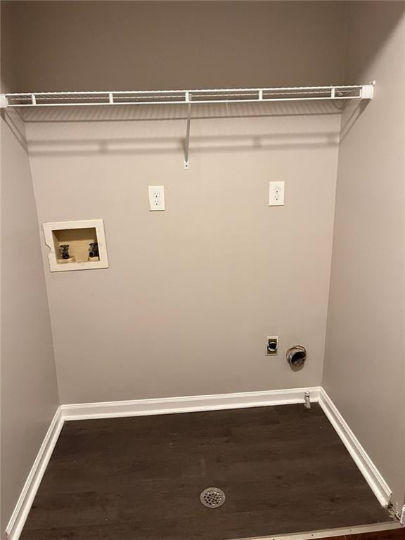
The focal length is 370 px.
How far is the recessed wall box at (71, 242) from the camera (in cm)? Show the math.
Edges: (44, 243), (106, 243)
Actual size: about 31.1 cm
Size in pixels = 106 - 44 = 62 px
Depth = focal length * actual size / size in pixels = 370 * 31.1 / 62 = 185.6 cm
